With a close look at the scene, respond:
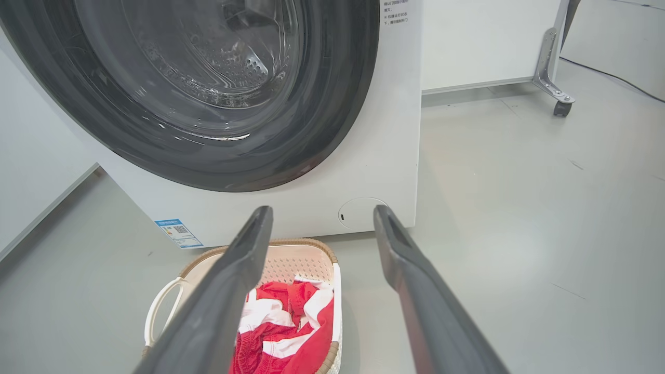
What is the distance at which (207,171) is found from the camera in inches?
16.73

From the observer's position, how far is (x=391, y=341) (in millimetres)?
423

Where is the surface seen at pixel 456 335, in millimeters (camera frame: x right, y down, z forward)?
(28, 30, 58)

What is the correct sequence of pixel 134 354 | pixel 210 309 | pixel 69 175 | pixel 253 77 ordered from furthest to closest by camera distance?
pixel 69 175
pixel 134 354
pixel 253 77
pixel 210 309

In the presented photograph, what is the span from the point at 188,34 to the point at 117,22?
0.316 ft

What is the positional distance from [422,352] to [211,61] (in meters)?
0.468

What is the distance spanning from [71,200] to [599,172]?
1863 mm

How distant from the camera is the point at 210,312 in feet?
0.215

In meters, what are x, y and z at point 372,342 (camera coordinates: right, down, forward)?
(0.065, 0.227, 0.426)

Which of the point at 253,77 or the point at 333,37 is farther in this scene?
the point at 253,77

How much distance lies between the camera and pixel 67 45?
32.9 centimetres

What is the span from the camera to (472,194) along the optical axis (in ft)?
2.053

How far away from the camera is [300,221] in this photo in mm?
543

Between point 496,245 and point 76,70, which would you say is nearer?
point 76,70

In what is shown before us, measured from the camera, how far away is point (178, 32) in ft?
1.192

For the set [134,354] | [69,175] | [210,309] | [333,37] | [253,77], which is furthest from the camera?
[69,175]

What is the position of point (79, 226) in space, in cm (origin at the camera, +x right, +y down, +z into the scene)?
(-96.7, 7.1, 93.4)

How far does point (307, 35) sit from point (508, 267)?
50.9cm

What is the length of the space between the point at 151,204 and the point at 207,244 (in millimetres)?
148

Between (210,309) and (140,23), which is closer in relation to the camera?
(210,309)

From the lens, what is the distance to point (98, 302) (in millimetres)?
634

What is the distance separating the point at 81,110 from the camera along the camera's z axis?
14.54 inches

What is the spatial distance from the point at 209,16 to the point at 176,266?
58.1 cm
